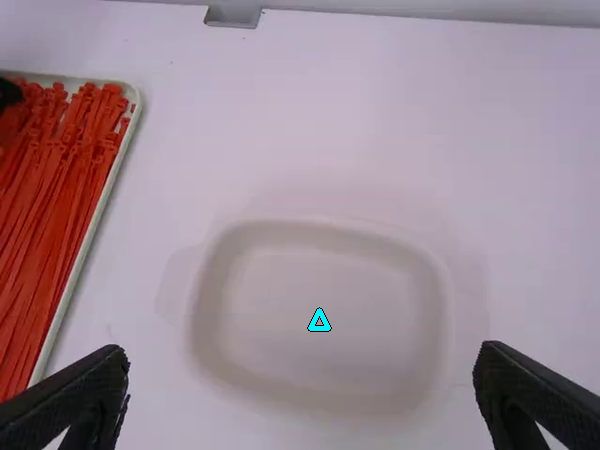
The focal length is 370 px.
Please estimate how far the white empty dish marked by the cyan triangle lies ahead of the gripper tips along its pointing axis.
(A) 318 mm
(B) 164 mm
(B) 164 mm
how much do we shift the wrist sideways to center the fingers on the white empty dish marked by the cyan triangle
right by 14 mm
